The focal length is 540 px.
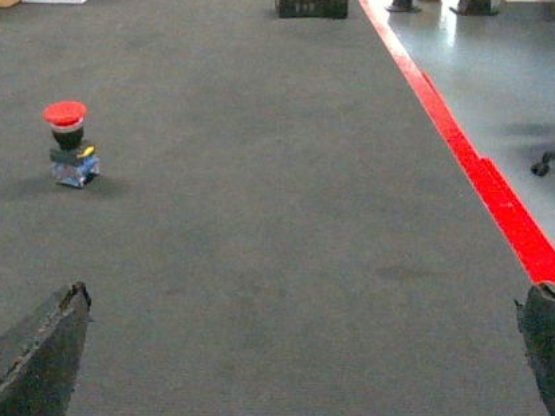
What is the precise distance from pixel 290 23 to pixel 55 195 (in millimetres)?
683

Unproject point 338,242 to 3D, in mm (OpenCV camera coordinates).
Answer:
(52, 29, 474)

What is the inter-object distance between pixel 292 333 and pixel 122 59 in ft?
2.087

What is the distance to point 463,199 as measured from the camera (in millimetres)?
543

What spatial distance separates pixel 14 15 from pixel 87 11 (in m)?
0.147

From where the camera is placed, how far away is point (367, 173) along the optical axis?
0.580m

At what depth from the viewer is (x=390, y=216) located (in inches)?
20.10

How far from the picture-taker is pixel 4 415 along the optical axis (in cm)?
7.2

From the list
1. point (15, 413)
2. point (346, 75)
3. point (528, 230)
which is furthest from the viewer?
point (346, 75)

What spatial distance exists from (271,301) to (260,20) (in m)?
0.792

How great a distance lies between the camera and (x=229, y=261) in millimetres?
447

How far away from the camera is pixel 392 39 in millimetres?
980

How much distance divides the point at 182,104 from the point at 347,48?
357mm

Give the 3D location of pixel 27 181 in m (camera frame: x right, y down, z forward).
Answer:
(-0.254, -0.027, 0.535)

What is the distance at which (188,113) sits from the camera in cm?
69.5

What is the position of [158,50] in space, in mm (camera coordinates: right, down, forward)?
(-204, -271, 903)

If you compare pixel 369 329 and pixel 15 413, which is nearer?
pixel 15 413

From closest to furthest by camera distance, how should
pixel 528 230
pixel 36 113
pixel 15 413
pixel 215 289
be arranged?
1. pixel 15 413
2. pixel 215 289
3. pixel 528 230
4. pixel 36 113

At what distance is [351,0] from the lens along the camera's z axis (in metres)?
1.207

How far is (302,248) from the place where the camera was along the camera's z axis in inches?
18.26

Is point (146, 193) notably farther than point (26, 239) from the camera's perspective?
Yes

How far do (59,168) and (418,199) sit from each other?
0.356 meters
